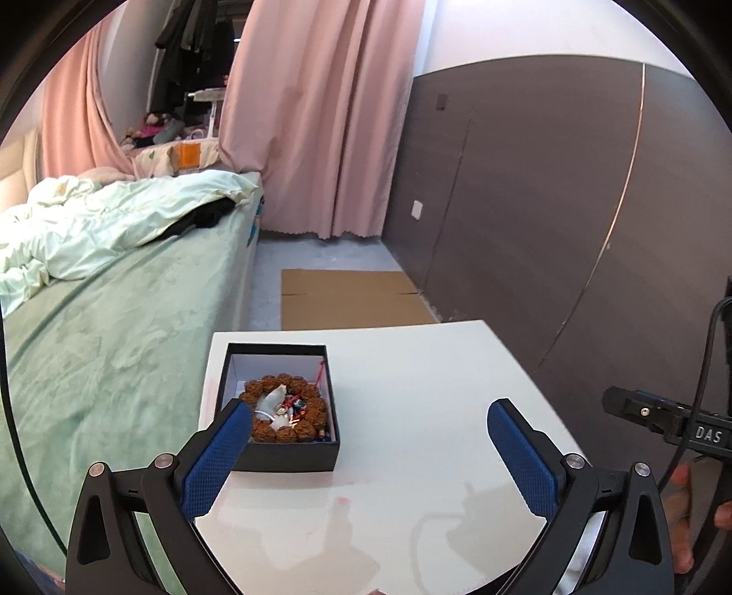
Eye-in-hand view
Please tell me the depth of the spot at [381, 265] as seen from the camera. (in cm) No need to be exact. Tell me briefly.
From where the picture was taken, the spot at [381, 265] is about 158 cm away.

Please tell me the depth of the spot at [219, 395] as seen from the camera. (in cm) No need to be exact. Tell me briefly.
From where the picture was taken, the spot at [219, 395] is about 21 cm away.

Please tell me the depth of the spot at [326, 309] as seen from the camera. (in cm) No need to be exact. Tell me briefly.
From where the picture was taken, the spot at [326, 309] is about 116 cm away.

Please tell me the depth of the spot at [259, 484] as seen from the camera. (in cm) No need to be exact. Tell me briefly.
From where the picture was taken, the spot at [259, 484] is about 20 cm away.

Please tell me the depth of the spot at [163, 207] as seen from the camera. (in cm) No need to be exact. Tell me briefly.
From where the picture was taken, the spot at [163, 207] is about 56 cm away.

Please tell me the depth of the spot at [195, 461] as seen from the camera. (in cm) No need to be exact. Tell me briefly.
From where the picture was taken, the spot at [195, 461] is about 6 cm away.

